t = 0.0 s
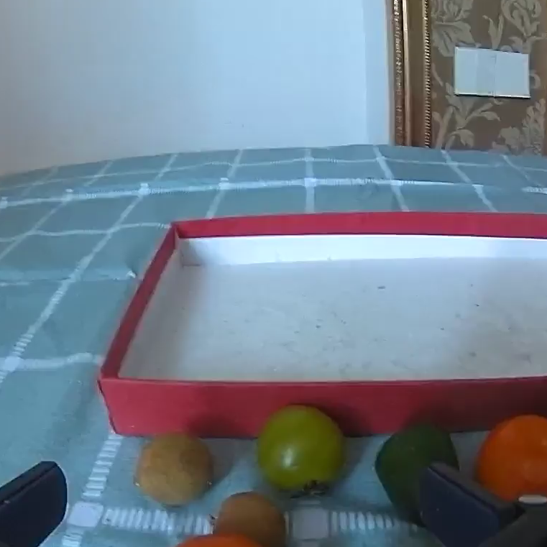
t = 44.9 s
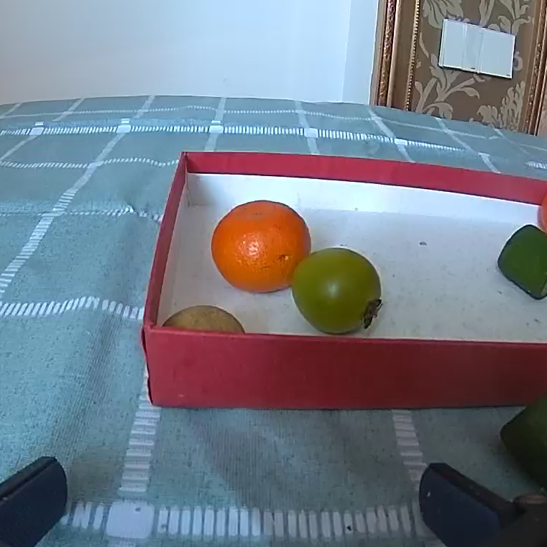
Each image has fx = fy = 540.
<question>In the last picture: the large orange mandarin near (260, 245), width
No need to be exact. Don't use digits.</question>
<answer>four centimetres</answer>
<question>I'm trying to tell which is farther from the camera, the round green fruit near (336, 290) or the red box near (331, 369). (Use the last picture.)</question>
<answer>the round green fruit</answer>
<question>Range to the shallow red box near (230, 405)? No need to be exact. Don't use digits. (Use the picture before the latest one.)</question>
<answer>twenty-two centimetres</answer>
